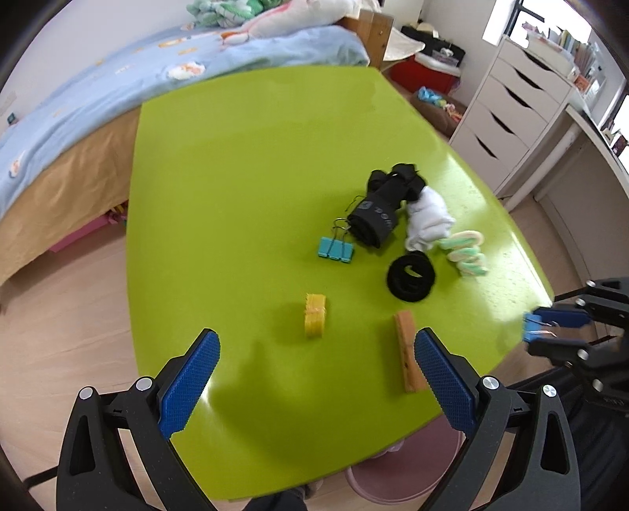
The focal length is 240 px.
- how far away is point x=109, y=270 from the camera in this shot
A. 65.4 inches
B. 21.3 inches
C. 37.3 inches
D. 12.2 inches
- B. 21.3 inches
- how far away is point x=464, y=90 from the camera in this shot
A. 43.7 inches
B. 25.8 inches
- A. 43.7 inches
- how far away is point x=459, y=198 from the camera in this shot
A. 39.6 inches
B. 15.6 inches
C. 24.9 inches
D. 9.8 inches
- D. 9.8 inches
- how far away is point x=245, y=440 from the camera in this shot
A. 8.5 inches
B. 5.0 inches
- B. 5.0 inches
- how far away is point x=417, y=83 from the camera in this shot
A. 28.6 inches
B. 45.4 inches
- B. 45.4 inches
- how far away is point x=350, y=241 from the camera in this shot
A. 36.9 inches
B. 7.9 inches
C. 22.1 inches
D. 13.2 inches
- B. 7.9 inches
